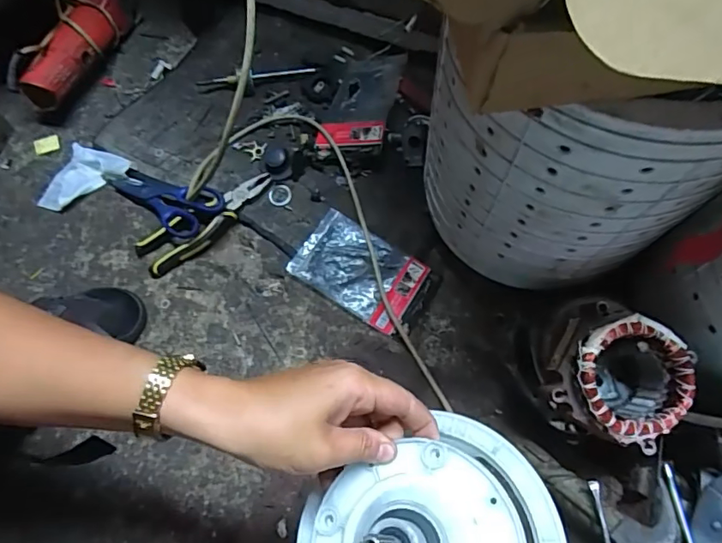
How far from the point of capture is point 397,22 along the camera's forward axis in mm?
719

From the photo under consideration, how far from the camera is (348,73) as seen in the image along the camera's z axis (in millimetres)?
758

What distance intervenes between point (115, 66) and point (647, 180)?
30.98 inches

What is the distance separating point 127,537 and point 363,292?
1.236 feet

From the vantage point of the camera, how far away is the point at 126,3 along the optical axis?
32.90 inches

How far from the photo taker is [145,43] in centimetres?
82.9

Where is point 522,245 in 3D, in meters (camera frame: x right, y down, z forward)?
(0.156, -0.025, 0.497)

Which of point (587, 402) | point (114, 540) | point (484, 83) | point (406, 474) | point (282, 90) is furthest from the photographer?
point (282, 90)

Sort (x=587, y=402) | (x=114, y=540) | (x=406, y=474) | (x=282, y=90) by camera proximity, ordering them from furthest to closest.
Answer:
1. (x=282, y=90)
2. (x=114, y=540)
3. (x=587, y=402)
4. (x=406, y=474)

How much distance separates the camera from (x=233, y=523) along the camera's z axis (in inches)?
22.14

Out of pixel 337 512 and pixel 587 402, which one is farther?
pixel 587 402

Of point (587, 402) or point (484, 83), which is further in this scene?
point (587, 402)

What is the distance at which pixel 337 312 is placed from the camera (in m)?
0.648

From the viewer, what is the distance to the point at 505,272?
0.571 metres

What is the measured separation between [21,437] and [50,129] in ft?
1.459

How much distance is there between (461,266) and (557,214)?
0.228 metres

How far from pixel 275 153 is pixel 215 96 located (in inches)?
5.75

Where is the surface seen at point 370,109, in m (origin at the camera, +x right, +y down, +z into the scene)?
(0.014, -0.224, 0.714)

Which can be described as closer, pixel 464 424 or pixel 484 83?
pixel 484 83

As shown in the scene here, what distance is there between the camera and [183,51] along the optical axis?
82.0cm

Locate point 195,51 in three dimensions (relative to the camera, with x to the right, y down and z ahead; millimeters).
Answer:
(-257, -342, 804)

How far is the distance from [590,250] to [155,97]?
0.651 m

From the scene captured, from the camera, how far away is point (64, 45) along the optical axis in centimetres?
73.0
